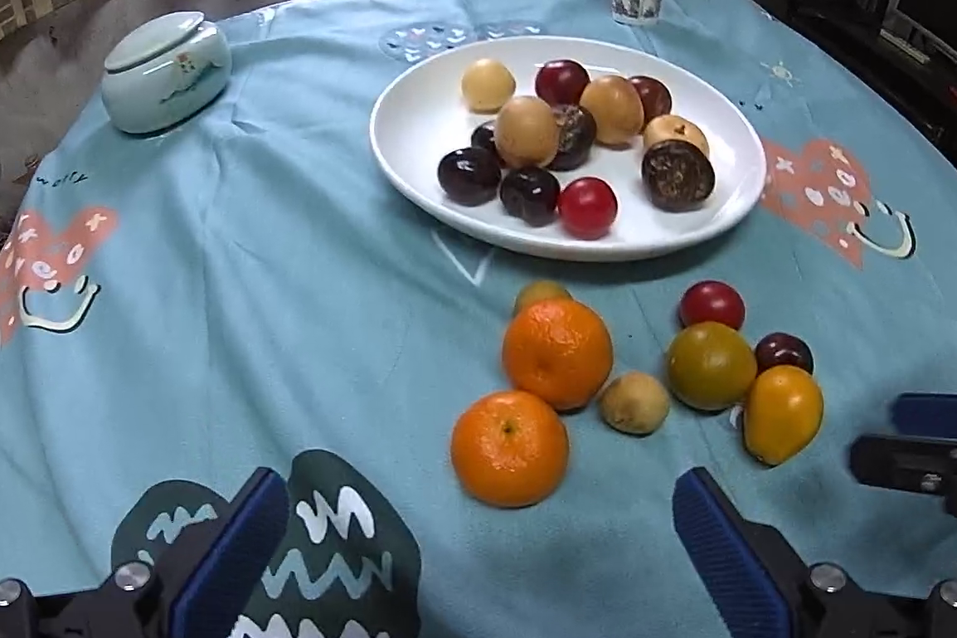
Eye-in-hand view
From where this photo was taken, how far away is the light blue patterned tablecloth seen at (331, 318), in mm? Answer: around 248 millimeters
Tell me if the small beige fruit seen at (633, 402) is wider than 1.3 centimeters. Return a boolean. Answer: true
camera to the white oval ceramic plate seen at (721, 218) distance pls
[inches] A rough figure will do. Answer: around 10 inches
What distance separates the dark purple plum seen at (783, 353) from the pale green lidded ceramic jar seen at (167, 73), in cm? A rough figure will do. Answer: around 49 centimeters
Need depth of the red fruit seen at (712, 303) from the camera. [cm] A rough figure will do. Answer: around 22 centimeters
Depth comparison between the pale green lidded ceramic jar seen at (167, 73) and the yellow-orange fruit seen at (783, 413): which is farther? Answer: the pale green lidded ceramic jar
